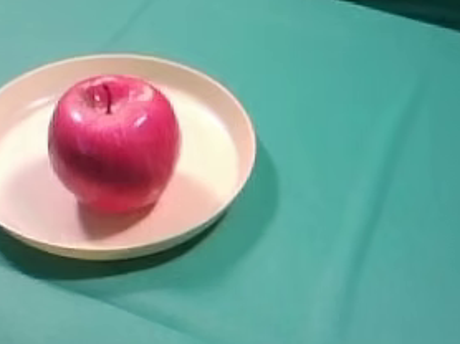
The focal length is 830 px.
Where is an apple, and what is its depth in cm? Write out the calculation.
Position in the image: (113, 126)
Edge pixels: (114, 75), (114, 212)
Size in pixels = 212 - 75 = 137 px
Physical size: about 7.9 cm
Depth = focal length * physical size / size in pixels = 830 * 7.9 / 137 = 47.9 cm
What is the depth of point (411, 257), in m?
0.496
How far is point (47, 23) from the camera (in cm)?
64.1
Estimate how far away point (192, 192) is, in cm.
51.6
